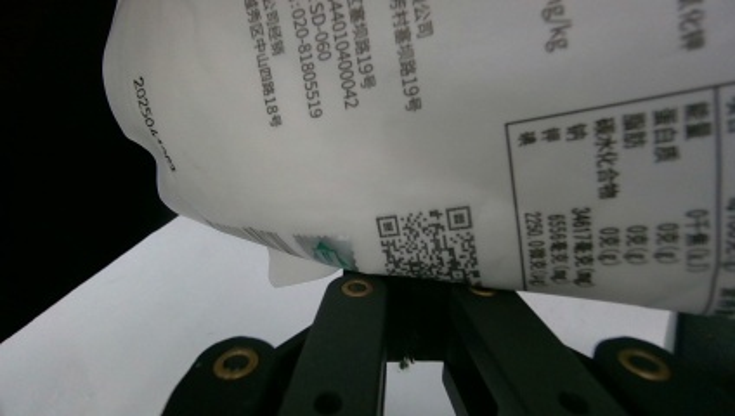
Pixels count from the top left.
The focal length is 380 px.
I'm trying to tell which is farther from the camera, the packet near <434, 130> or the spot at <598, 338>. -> the spot at <598, 338>
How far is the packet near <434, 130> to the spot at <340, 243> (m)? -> 0.032 m
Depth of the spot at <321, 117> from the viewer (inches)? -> 2.9 in
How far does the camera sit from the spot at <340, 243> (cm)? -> 8.3 cm
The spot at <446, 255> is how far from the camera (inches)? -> 3.0 in
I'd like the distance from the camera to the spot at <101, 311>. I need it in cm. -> 30.1 cm
